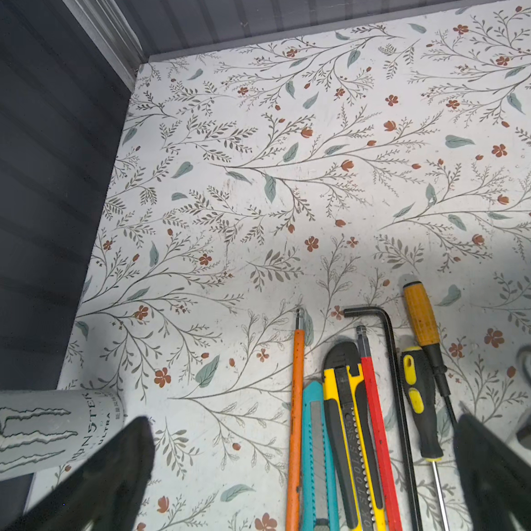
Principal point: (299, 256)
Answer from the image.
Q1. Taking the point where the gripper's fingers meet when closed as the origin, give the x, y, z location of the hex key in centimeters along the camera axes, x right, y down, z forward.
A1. 8.7, 4.1, 19.3

